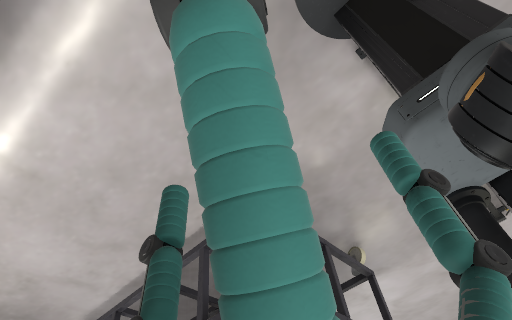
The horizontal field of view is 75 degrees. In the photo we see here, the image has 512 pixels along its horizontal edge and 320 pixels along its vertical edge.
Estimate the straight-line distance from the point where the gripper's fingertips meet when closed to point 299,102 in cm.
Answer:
165.4

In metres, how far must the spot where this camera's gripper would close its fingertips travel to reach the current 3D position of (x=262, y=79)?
0.13

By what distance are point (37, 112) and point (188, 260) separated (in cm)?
121.1

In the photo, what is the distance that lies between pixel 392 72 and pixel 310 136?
1.08 meters

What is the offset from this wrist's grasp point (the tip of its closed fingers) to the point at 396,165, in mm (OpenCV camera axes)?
(67, 25, -7)

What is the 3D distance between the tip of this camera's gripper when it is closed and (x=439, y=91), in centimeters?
29.2

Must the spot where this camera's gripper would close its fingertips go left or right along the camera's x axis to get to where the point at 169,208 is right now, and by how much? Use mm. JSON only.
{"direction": "left", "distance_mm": 50}

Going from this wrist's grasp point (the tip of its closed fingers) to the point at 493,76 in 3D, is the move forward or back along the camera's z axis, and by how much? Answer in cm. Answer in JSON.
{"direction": "forward", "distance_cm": 13.0}

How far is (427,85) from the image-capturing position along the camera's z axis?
489mm

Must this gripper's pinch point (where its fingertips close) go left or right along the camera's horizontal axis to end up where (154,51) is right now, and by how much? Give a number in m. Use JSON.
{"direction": "left", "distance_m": 0.468}

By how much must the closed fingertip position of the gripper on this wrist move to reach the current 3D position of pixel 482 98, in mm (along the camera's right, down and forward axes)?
(207, -35, 138)

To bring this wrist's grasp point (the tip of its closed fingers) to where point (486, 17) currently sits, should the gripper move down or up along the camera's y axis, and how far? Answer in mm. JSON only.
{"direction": "up", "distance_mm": 292}

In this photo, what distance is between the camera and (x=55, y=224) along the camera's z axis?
221.0 centimetres

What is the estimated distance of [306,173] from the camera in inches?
83.73

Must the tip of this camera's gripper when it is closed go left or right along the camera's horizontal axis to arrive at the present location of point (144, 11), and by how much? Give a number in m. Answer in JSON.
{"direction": "left", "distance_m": 0.477}

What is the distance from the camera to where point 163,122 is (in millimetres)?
1788

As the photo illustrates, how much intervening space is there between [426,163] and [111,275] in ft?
8.84

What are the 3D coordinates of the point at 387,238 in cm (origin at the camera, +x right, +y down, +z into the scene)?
(104.1, 62.2, 266.6)

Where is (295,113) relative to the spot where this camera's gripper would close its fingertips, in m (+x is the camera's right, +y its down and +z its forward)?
(0.211, -0.231, 1.655)

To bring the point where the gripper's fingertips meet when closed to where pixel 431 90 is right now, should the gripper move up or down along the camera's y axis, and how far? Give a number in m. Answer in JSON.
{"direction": "up", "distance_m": 0.077}
